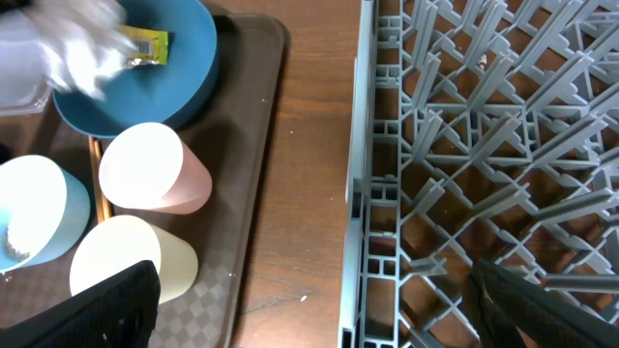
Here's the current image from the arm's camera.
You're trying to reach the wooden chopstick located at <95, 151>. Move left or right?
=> Left.
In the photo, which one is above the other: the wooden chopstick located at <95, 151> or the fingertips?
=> The wooden chopstick located at <95, 151>.
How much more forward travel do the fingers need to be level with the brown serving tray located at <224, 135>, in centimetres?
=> Around 26.8 centimetres.
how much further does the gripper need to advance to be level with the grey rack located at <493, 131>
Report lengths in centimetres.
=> Around 16.4 centimetres.
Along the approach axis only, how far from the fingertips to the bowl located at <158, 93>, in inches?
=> Around 12.6 inches.
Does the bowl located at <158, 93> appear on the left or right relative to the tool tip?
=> Left.
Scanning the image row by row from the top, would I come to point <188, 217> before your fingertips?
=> Yes.
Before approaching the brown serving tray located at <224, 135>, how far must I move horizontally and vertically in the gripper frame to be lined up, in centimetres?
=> Left 9.4 centimetres and down 3.9 centimetres.
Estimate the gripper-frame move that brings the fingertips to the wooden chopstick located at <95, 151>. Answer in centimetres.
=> Left 25.6 centimetres, down 6.1 centimetres and forward 27.7 centimetres.
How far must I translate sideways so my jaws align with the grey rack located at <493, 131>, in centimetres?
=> Right 14.5 centimetres.
